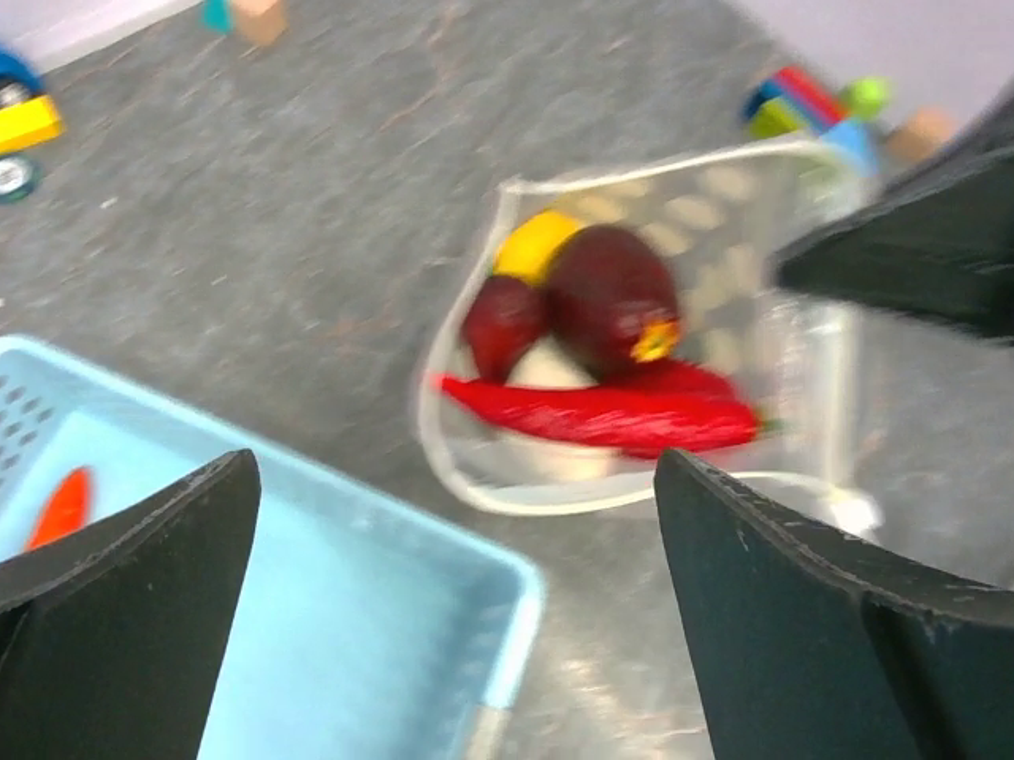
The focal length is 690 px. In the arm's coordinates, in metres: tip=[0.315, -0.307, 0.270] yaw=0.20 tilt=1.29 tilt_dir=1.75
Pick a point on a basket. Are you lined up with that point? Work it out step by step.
Basket: pixel (392, 608)
Spot straight below the gripper: (417, 597)
Error right in the image ≈ -0.015 m
Error up in the image ≈ -0.006 m
Image right, in the arm's axes = (cos(yaw), sin(yaw)) = (cos(0.20), sin(0.20)) = (0.980, 0.199)
Image up, in the arm's axes = (-sin(yaw), cos(yaw)) = (-0.199, 0.980)
Move = error right × image right + error up × image up = -0.015 × (0.980, 0.199) + (-0.006) × (-0.199, 0.980) = (-0.014, -0.009) m
New position = tip + move = (0.315, -0.307) + (-0.014, -0.009) = (0.301, -0.316) m
Distance to move = √((-0.014)² + (-0.009)²) = 0.017 m
Lined up (within 0.02 m)? 0.017 < 0.02, so yes
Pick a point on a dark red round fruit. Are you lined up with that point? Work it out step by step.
Dark red round fruit: pixel (610, 293)
Spot straight below the gripper: (417, 597)
Error right in the image ≈ 0.086 m
Error up in the image ≈ 0.129 m
Image right, in the arm's axes = (cos(yaw), sin(yaw)) = (cos(0.20), sin(0.20)) = (0.980, 0.199)
Image up, in the arm's axes = (-sin(yaw), cos(yaw)) = (-0.199, 0.980)
Move = error right × image right + error up × image up = 0.086 × (0.980, 0.199) + 0.129 × (-0.199, 0.980) = (0.059, 0.144) m
New position = tip + move = (0.315, -0.307) + (0.059, 0.144) = (0.374, -0.163) m
Distance to move = √(0.059² + 0.144²) = 0.156 m
Lined up (within 0.02 m)? 0.156 ≥ 0.02, so no
